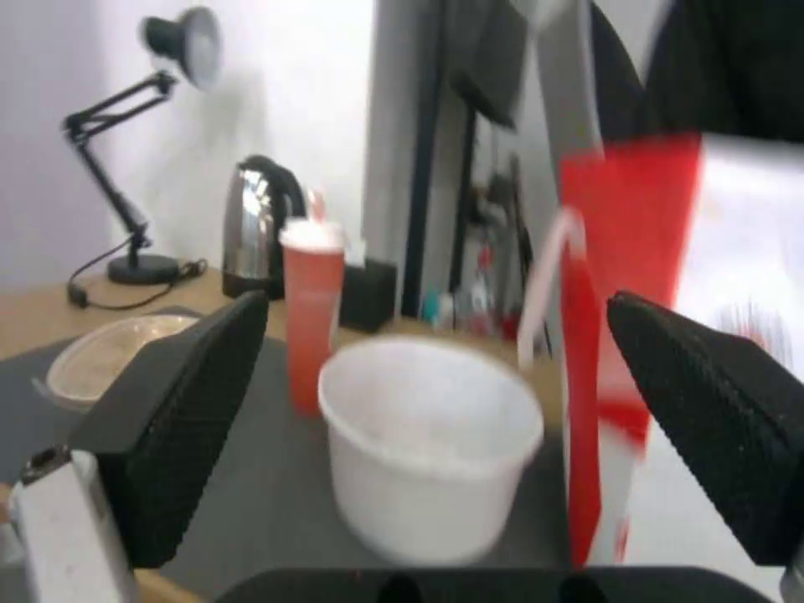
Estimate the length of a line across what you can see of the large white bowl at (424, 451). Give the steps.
Real size ≈ 18.6 cm
Endpoints: (330, 451), (534, 451)
Apparent size = 534 − 330 = 204 px
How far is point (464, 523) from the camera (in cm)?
34.4
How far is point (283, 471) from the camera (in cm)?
44.8
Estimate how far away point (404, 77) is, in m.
1.013
